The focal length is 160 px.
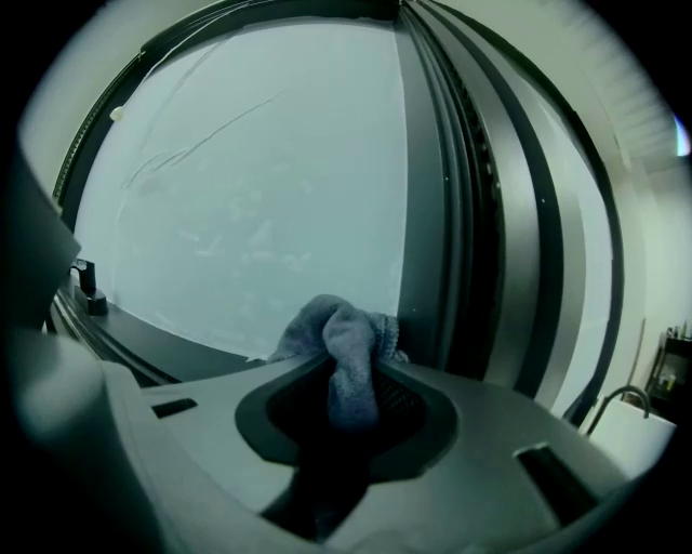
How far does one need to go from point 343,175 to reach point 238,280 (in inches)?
4.80

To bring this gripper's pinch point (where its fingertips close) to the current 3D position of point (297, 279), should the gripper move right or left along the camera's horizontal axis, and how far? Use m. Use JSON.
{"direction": "left", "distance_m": 0.031}

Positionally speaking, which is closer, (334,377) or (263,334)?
(334,377)

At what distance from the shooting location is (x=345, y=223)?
0.407 ft

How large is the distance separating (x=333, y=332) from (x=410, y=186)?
0.13 m

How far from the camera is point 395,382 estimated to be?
0.245ft

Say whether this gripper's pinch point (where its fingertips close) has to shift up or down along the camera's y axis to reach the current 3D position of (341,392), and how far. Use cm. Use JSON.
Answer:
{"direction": "down", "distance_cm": 2.3}

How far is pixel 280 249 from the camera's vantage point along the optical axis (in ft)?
0.40

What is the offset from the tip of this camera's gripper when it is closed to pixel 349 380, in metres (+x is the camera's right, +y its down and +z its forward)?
(0.008, 0.013, -0.015)

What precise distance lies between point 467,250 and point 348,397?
10.9 cm

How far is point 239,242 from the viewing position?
11.9 centimetres

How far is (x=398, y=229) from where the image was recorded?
0.13 meters

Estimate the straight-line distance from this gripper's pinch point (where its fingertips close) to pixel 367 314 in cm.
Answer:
3.3

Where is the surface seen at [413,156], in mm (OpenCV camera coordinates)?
(56, -100, 115)

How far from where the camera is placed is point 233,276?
0.391 feet

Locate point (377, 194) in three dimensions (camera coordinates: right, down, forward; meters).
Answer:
(0.025, -0.066, 0.125)

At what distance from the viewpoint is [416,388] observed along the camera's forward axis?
0.206 feet

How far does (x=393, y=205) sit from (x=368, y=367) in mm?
121

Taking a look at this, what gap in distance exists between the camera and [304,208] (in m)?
0.12

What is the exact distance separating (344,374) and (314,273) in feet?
0.24

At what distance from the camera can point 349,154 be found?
0.12 metres

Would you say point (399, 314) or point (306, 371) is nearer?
point (306, 371)

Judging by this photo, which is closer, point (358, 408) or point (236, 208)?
point (358, 408)

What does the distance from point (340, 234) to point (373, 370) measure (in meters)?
0.10

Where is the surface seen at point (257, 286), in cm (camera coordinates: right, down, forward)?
(-7.2, 0.9, 12.1)
